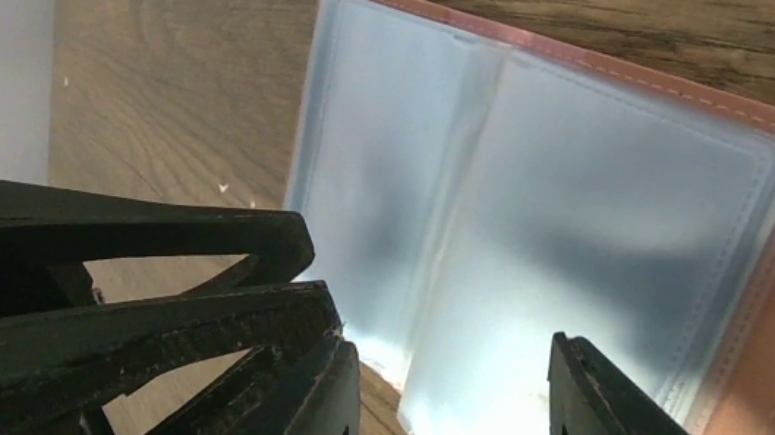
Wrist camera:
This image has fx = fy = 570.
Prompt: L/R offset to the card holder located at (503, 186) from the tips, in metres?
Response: 0.011 metres right, roughly.

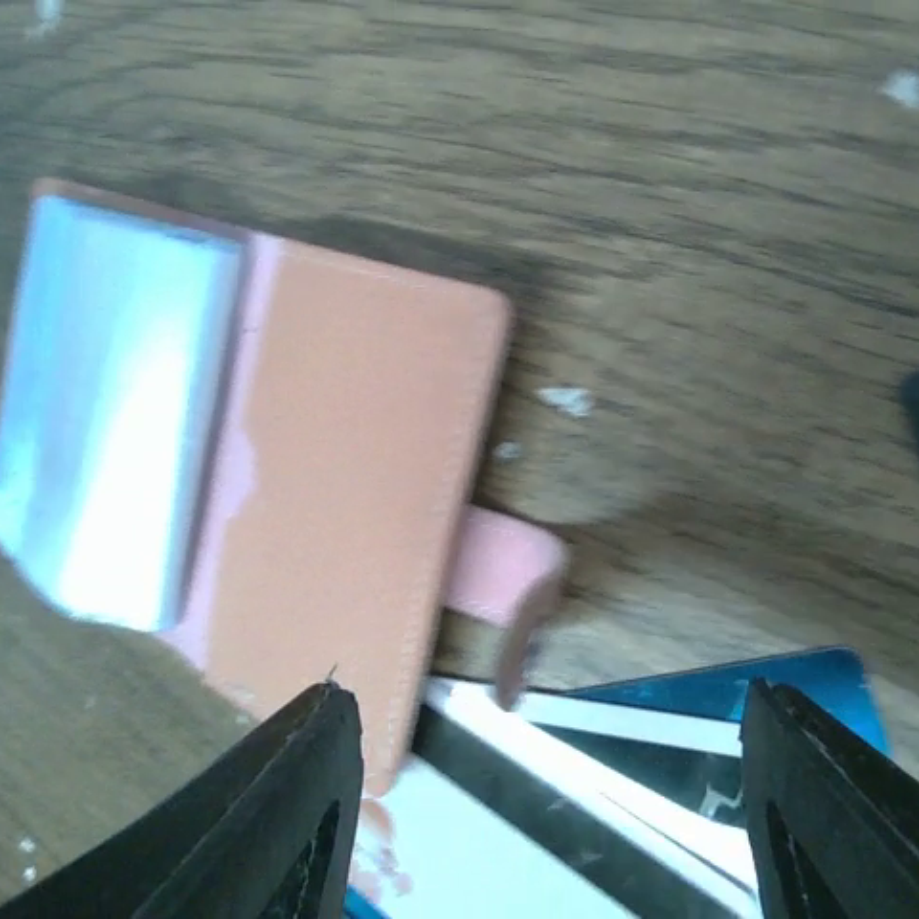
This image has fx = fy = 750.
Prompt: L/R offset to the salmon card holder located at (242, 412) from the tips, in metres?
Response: 0.069 metres left, roughly.

